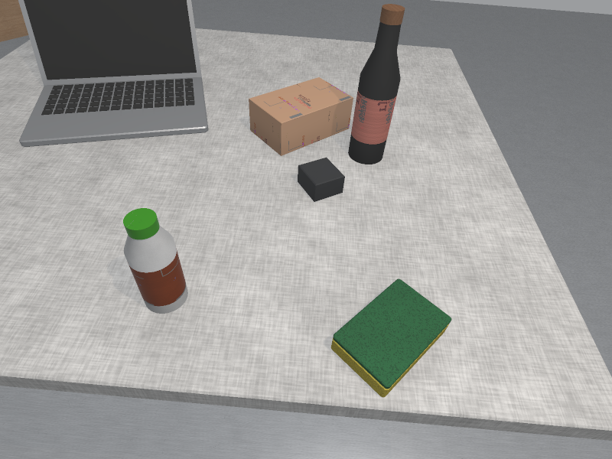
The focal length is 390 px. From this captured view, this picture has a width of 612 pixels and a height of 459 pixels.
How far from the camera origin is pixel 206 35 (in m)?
1.022

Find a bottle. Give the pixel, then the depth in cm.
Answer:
(377,91), 57.1 cm

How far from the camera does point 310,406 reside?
39.0 cm

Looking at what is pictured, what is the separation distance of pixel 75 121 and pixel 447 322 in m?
0.678

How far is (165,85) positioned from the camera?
0.793 meters

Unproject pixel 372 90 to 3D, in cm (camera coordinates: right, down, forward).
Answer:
(9.6, -20.2, 57.3)

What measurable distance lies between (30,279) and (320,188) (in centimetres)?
38.1

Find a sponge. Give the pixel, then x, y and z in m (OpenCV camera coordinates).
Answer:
[389, 336], at (0.087, 0.110, 0.408)

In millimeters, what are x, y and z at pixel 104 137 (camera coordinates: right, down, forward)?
(-340, -155, 665)

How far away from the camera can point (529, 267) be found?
0.521 metres

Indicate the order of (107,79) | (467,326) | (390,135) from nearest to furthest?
1. (467,326)
2. (390,135)
3. (107,79)

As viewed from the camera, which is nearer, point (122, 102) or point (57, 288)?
point (57, 288)

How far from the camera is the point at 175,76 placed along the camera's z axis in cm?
81.7

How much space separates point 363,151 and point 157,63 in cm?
47.3

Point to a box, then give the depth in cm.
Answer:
(300, 115), 64.1 cm

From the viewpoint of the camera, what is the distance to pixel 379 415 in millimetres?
393

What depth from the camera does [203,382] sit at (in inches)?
15.40

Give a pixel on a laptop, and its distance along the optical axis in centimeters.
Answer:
(114, 70), 78.7 centimeters

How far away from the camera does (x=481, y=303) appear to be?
47.6 cm

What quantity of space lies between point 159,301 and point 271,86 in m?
0.570
